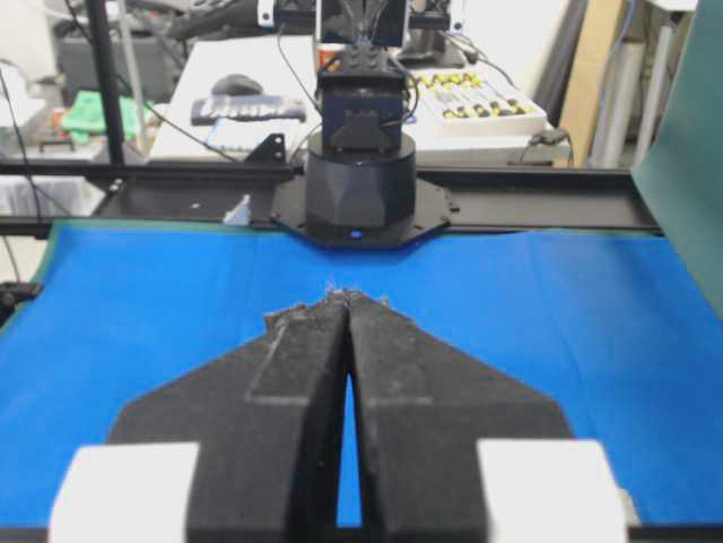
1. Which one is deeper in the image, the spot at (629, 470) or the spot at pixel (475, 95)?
The spot at pixel (475, 95) is the more distant one.
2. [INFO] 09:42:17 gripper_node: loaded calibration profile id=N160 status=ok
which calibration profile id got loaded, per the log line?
Profile id N160
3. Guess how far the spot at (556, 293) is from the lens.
Somewhere near 73.9 centimetres.
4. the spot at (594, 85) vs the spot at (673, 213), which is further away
It's the spot at (594, 85).
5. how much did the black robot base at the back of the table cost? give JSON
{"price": null, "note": "can't tell from the photo"}
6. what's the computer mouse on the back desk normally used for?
It's used to move the pointer and click on things on a computer.
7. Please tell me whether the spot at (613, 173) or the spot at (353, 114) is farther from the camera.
The spot at (613, 173) is deeper.
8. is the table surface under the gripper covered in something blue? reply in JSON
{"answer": "yes"}
